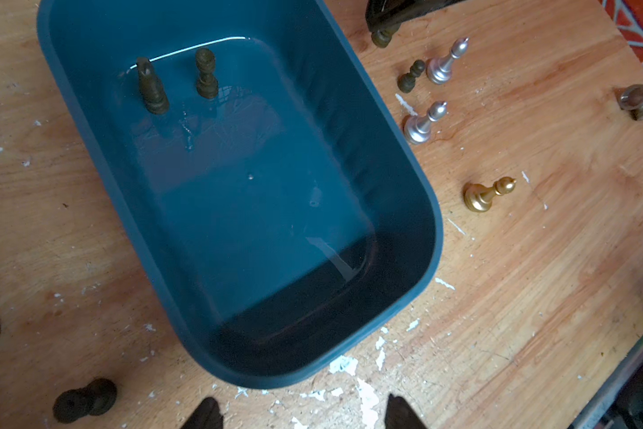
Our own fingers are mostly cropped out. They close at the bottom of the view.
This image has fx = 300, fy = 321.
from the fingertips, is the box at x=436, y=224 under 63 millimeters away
nope
